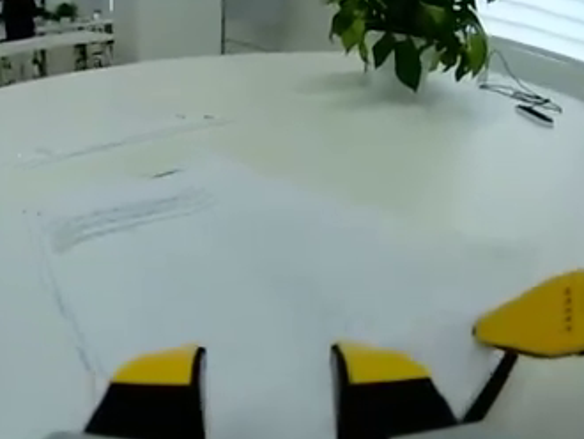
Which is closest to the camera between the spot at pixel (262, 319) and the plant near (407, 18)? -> the spot at pixel (262, 319)
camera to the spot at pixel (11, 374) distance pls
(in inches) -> 5.2in
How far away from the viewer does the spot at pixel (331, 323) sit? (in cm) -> 18.9cm
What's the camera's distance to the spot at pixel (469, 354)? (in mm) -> 169mm
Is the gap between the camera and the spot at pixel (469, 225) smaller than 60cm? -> yes
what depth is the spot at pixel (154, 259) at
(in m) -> 0.219m
